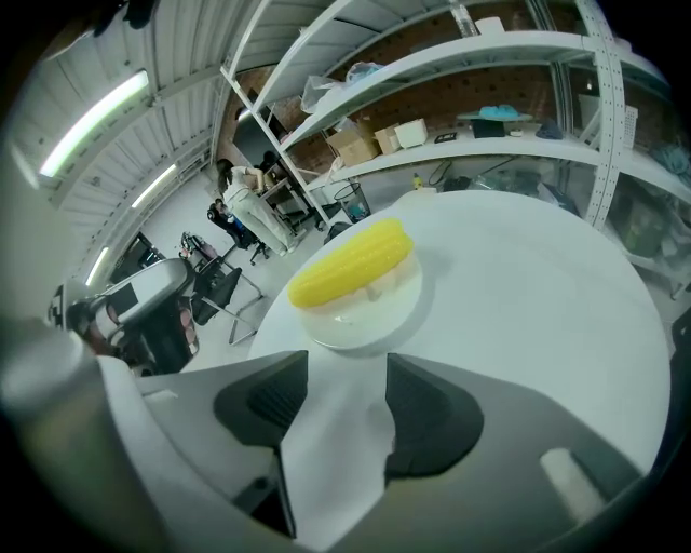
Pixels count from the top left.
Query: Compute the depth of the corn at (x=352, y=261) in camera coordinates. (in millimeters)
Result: 150
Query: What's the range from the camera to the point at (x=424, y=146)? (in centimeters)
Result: 64.9
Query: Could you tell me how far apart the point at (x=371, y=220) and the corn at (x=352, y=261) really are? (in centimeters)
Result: 15.6
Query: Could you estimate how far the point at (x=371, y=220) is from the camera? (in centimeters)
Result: 27.7
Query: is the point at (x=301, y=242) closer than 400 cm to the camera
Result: Yes
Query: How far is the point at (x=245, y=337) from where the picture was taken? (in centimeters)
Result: 127.4
